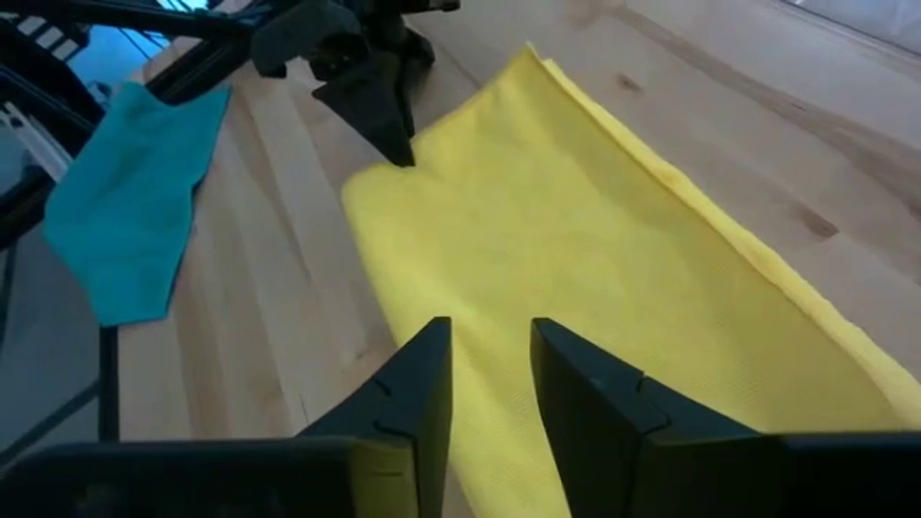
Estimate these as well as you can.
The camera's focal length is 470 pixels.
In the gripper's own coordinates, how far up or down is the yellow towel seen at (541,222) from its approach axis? 2.6 cm down
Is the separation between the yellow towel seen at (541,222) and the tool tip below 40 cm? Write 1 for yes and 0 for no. 1
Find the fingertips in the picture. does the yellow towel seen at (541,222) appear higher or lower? higher
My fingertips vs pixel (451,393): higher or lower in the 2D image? higher
